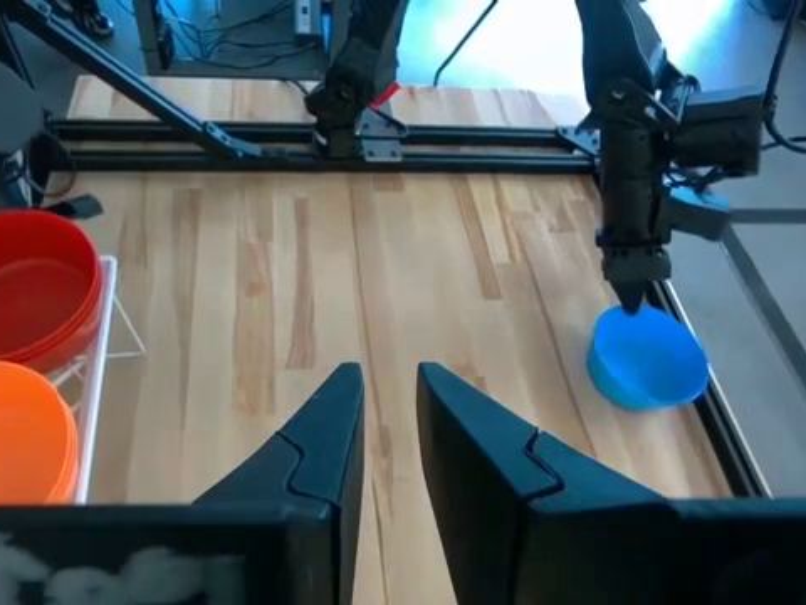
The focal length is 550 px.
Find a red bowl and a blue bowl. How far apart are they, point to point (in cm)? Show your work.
Red bowl: at (4, 283), depth ≈ 41.4 cm
Blue bowl: at (648, 370), depth ≈ 59.7 cm
Offset in the image plane ≈ 59.7 cm
Depth offset = 59.7 - 41.4 = 18.3 cm
Distance = √(offset in the image plane² + depth offset²) = √(59.7² + 18.3²) = 62.4 cm
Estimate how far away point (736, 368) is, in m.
1.69
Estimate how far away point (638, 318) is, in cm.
59.7
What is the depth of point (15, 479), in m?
0.32
